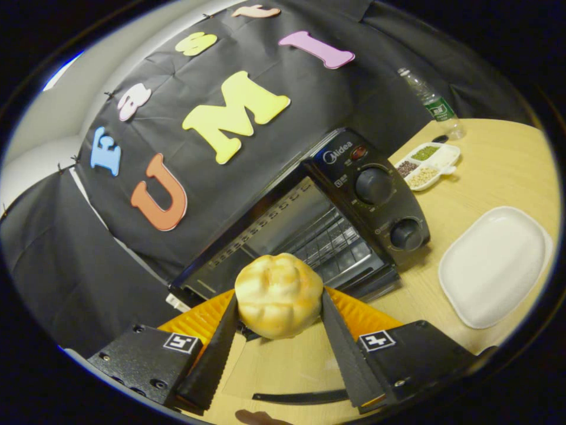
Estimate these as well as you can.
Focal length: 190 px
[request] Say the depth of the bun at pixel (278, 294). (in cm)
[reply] 11.6 cm
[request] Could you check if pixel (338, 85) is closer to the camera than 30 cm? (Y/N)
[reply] N
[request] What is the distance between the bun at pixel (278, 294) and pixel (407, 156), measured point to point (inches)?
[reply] 18.4 in
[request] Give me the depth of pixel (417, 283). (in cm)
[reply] 17.6 cm
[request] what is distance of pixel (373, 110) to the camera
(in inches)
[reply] 19.1 in
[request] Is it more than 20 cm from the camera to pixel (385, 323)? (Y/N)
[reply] N
